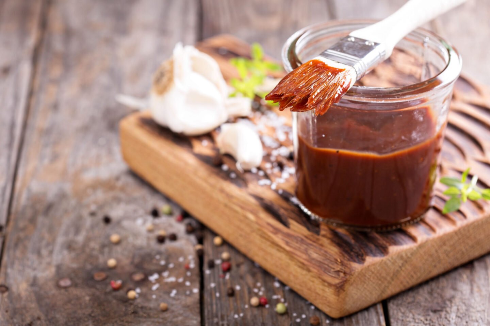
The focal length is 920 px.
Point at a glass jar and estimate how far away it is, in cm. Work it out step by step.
Pixel: (375, 132)
Edge pixels: (347, 225), (411, 32)
Apparent span = √((411 − 347)² + (225 − 32)²) = 203 px
True span ≈ 9.9 cm
Distance = focal length × true span / apparent span = 920 × 9.9 / 203 = 44.9 cm
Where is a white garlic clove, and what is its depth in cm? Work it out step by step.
Pixel: (240, 144)
Edge pixels: (222, 125), (259, 164)
Apparent span = √((259 − 222)² + (164 − 125)²) = 54 px
True span ≈ 3.0 cm
Distance = focal length × true span / apparent span = 920 × 3.0 / 54 = 51.1 cm
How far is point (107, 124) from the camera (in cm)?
61.0
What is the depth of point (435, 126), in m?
0.442
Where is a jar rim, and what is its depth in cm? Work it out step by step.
Pixel: (381, 91)
Edge pixels: (284, 46), (455, 79)
Apparent span = √((455 − 284)² + (79 − 46)²) = 174 px
True span ≈ 8.0 cm
Distance = focal length × true span / apparent span = 920 × 8.0 / 174 = 42.3 cm
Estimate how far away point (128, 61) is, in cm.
68.4
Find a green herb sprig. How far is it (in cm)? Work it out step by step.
Pixel: (251, 73)
Edge pixels: (235, 95), (263, 49)
Apparent span = √((263 − 235)² + (95 − 49)²) = 54 px
True span ≈ 3.4 cm
Distance = focal length × true span / apparent span = 920 × 3.4 / 54 = 57.9 cm
